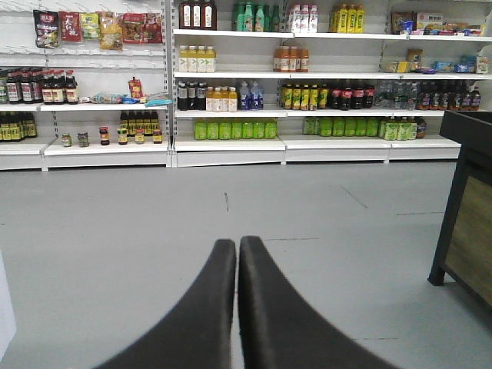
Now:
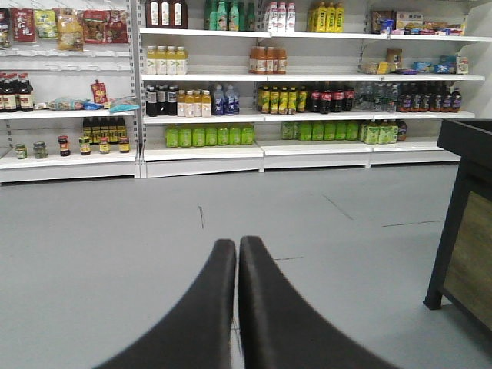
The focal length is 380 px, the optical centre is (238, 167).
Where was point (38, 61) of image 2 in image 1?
[82, 59]
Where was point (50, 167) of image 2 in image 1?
[91, 154]
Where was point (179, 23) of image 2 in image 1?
[209, 25]
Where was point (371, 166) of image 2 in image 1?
[390, 161]
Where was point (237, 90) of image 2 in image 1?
[262, 87]
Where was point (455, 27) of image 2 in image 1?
[475, 28]
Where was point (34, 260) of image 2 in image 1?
[82, 231]
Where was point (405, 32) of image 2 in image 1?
[424, 33]
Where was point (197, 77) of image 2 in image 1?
[225, 74]
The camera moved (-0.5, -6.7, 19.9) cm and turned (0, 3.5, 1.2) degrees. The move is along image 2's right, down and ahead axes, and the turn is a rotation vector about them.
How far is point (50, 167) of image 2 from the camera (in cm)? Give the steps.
Match in image 1: (91, 154)
Lens distortion: small
Without the rotation = (91, 154) rotated by (0, -3.5, -1.2) degrees = (63, 157)
Parallax in x = 63 - 50 = 13 px
Pixels from centre = 63 - 238 = -175 px
Depth = (focal length × move right - pixels from centre × move ahead) / parallax = (380 × (-0.5) - (-175) × 19.9) / 13 = (-190 - (-3482.5)) / 13 = 3292.5 / 13 = 253.3 cm
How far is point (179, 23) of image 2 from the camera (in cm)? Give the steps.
Match in image 1: (209, 25)
Lens distortion: small
Without the rotation = (209, 25) rotated by (0, -3.5, -1.2) degrees = (183, 25)
Parallax in x = 183 - 179 = 4 px, too small to triangulate
Depth ≈ 258.4 cm
